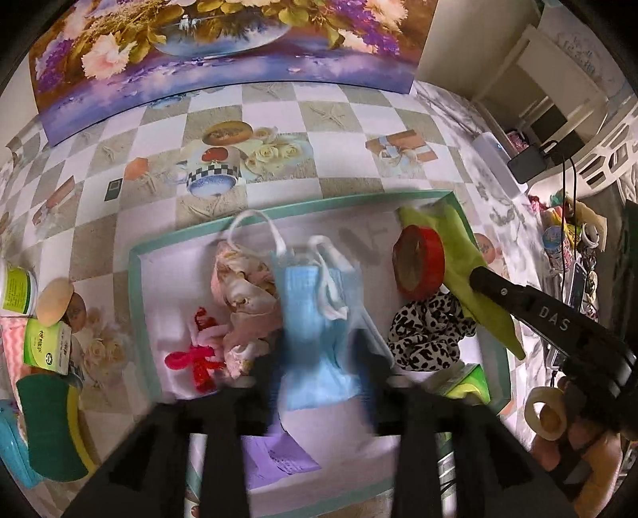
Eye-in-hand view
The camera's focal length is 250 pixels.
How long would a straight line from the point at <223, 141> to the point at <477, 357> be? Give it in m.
0.338 meters
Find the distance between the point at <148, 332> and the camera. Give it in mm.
150 millimeters
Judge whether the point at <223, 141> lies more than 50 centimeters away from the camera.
No
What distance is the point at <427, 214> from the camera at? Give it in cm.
22.1 centimeters
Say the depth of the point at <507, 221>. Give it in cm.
26.5 centimeters
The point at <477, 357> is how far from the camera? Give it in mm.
201 millimeters
